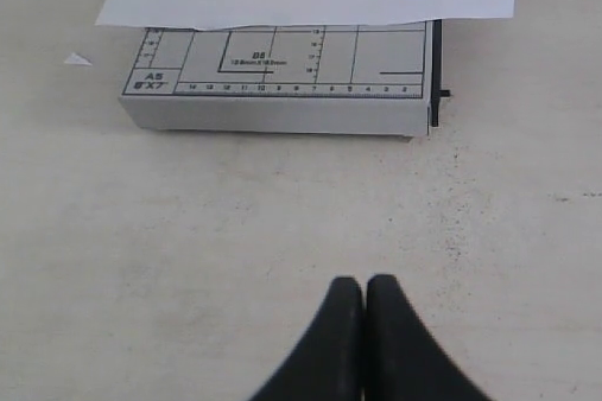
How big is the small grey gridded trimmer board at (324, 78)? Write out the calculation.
Actual size ≈ 17.8 cm
Endpoints: (128, 78), (437, 78)
Size in pixels = 437 - 128 = 309 px
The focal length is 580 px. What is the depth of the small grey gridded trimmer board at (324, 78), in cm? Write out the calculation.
Distance from the camera = focal length * actual size / size in pixels = 580 * 17.8 / 309 = 33.4 cm
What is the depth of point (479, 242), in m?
0.306
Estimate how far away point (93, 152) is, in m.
0.364
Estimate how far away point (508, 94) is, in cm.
35.5
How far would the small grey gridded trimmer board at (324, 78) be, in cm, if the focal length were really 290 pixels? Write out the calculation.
Distance from the camera = focal length * actual size / size in pixels = 290 * 17.8 / 309 = 16.7 cm
